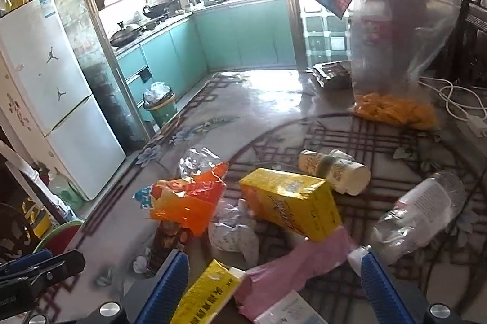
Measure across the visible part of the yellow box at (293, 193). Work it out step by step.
Actual size ≈ 6.6 cm
Edges: (280, 226), (302, 174)
Apparent size = √((302 - 280)² + (226 - 174)²) = 56 px
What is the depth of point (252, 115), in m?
0.58
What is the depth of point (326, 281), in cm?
29.7
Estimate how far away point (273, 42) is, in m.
2.52
